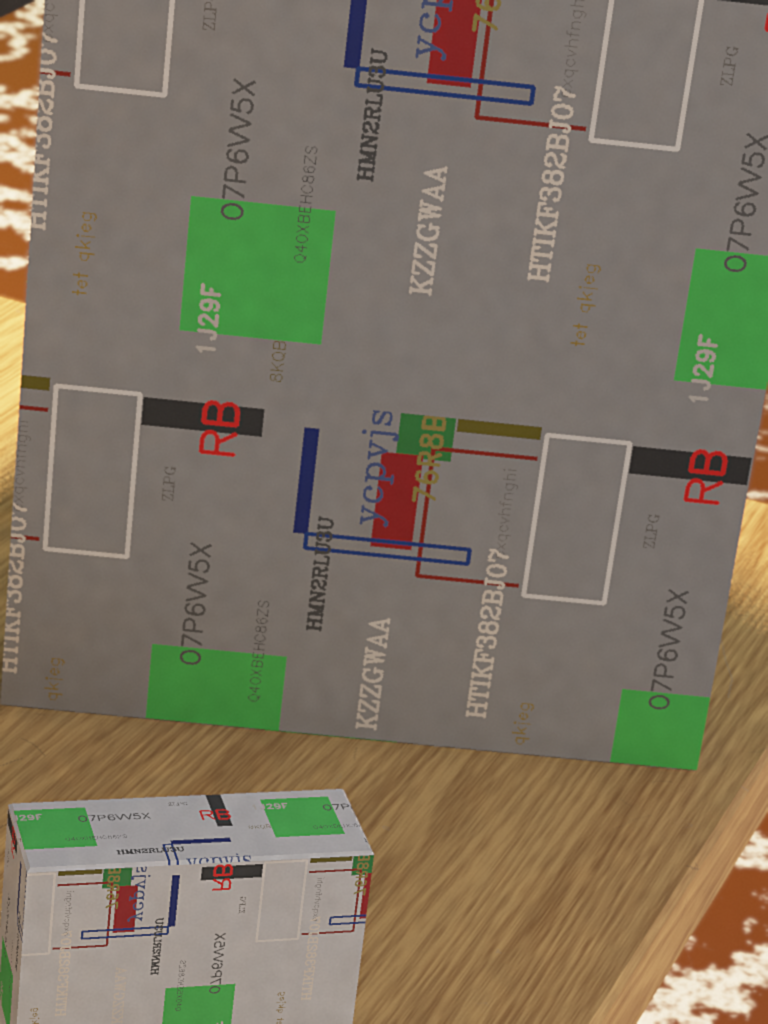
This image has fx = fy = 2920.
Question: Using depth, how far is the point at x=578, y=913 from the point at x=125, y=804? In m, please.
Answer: roughly 0.161 m

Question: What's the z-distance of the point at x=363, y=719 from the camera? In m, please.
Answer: About 0.857 m from the camera.

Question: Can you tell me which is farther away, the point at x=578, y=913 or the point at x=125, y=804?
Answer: It's the point at x=578, y=913.

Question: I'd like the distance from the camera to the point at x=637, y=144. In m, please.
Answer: I'd say 0.781 m.

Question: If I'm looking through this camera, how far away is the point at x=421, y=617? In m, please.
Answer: 0.842 m or so.

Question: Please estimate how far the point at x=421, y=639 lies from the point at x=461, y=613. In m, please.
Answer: Looks like 0.014 m.

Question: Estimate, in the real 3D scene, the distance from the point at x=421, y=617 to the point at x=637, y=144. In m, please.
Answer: Around 0.154 m, point to point.

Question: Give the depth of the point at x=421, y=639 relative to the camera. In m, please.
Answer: 0.845 m from the camera.

